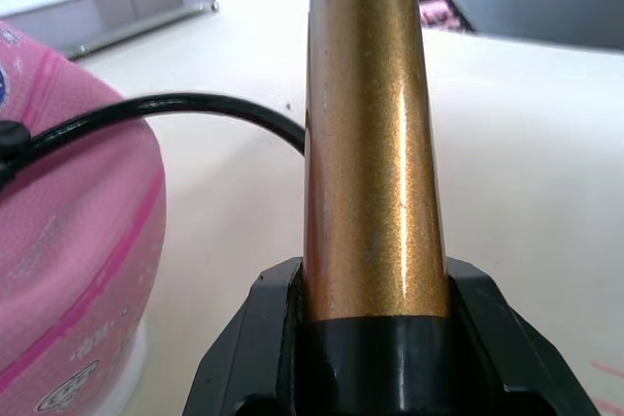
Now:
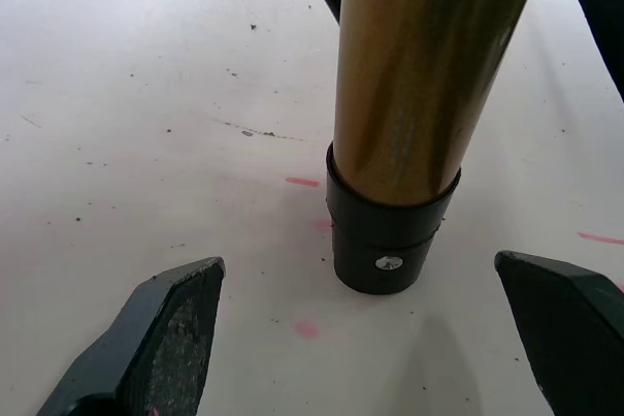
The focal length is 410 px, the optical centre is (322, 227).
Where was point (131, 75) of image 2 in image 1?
[302, 201]
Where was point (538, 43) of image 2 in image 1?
[608, 206]
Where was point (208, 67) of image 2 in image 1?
hidden
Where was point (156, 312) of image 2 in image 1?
on the gripper
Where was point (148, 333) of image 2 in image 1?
on the gripper
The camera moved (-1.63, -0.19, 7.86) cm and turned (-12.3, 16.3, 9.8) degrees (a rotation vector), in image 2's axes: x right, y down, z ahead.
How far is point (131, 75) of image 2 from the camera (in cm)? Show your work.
Same point in image 1: (302, 201)
Lens distortion: small
Corrected for the turn = (302, 201) rotated by (12.3, -16.3, -9.8) degrees = (164, 120)
Parallax in y = 120 − 75 = 45 px
Pixels from centre = 120 − 227 = -107 px
Depth = (focal length × move down − pixels from centre × move ahead) ÷ parallax = (410 × (-0.19) − (-107) × 7.86) ÷ 45 = (-77.9 − (-841.02)) ÷ 45 = 763.12 ÷ 45 = 17.0 cm
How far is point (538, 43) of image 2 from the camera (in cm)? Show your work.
Same point in image 1: (608, 206)
Lens distortion: small
Corrected for the turn = (608, 206) rotated by (12.3, -16.3, -9.8) degrees = (454, 89)
Parallax in x = 454 − 538 = -84 px
Pixels from centre = 454 − 322 = 132 px
Depth = (focal length × move right − pixels from centre × move ahead) ÷ parallax = (410 × (-1.63) − 132 × 7.86) ÷ (-84) = (-668.3 − 1037.52) ÷ (-84) = -1705.82 ÷ (-84) = 20.3 cm
